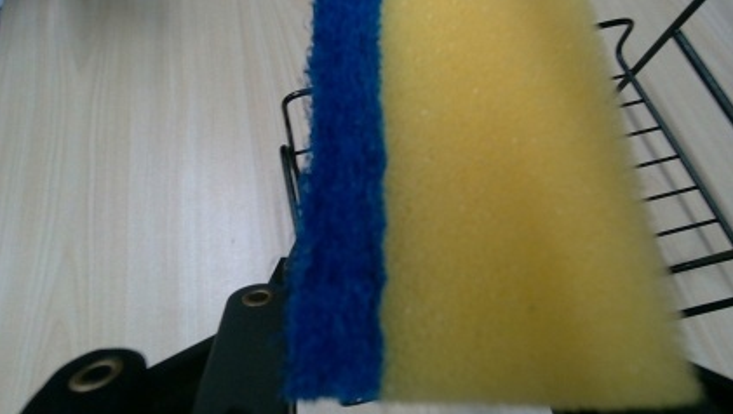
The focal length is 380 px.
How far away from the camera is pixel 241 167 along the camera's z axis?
0.241 m

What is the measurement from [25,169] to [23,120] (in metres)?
0.041

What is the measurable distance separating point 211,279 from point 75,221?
100 millimetres

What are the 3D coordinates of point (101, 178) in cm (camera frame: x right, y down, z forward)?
(-17.2, -1.9, 24.5)

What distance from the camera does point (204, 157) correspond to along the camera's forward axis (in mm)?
246

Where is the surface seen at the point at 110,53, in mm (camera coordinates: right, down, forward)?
(-194, -117, 284)

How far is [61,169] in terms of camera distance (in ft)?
0.817

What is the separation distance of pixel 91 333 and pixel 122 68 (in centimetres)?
18.8

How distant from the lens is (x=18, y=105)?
271mm

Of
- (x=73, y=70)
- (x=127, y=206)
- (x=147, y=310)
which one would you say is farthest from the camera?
(x=73, y=70)

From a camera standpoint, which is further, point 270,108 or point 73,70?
point 73,70

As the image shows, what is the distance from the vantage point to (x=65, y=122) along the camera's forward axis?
26.3 centimetres

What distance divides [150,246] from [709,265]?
31.3cm

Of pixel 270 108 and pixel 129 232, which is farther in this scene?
pixel 270 108

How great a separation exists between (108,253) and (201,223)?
0.057 meters

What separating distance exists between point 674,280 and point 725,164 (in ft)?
0.275

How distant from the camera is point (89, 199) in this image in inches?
9.45

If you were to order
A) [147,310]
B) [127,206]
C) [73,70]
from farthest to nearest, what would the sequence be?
[73,70], [127,206], [147,310]

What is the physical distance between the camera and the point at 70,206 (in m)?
0.239

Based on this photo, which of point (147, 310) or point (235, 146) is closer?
point (147, 310)

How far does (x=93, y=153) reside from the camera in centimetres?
25.2

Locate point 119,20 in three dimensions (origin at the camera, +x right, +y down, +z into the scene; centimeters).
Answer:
(-19.5, -14.8, 29.7)

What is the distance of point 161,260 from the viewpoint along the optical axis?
223 mm
